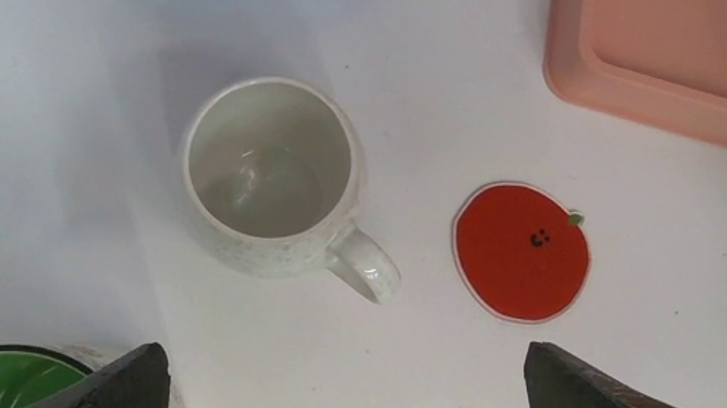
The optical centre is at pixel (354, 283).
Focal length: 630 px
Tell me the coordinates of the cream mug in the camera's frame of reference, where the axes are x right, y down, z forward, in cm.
[-4.5, -7.5, 34.2]

